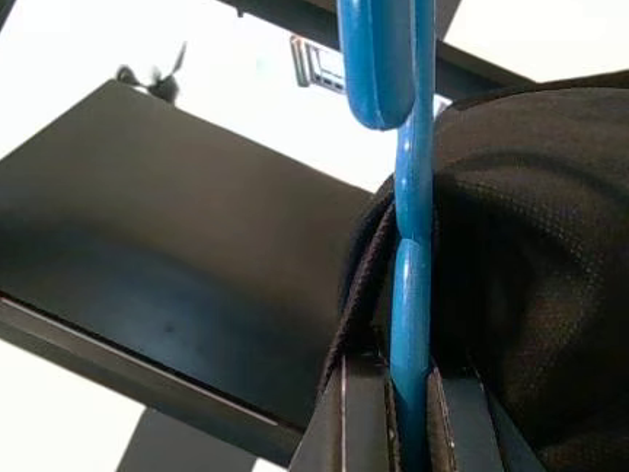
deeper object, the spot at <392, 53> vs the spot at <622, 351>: The spot at <622, 351>.
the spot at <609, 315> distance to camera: 8.9 cm.
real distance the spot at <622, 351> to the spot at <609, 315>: 0.9 cm.
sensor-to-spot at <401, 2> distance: 7.1 cm.
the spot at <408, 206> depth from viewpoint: 9.0 cm.
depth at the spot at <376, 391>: 8.2 cm.
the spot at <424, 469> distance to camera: 8.0 cm.
